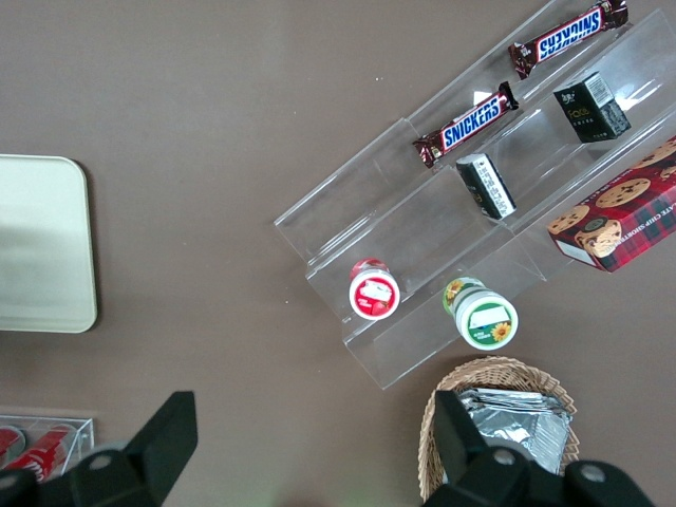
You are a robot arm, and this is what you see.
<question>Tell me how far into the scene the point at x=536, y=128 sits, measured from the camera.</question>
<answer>Looks like 0.562 m.</answer>
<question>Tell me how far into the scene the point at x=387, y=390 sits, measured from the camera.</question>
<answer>Looks like 0.632 m.</answer>
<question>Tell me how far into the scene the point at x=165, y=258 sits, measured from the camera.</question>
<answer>Looks like 0.596 m.</answer>
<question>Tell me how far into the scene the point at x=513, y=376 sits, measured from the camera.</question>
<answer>Looks like 0.604 m.</answer>
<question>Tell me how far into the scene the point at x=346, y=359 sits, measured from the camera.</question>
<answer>Looks like 0.628 m.</answer>
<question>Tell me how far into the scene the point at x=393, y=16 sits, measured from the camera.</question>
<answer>Looks like 0.535 m.</answer>
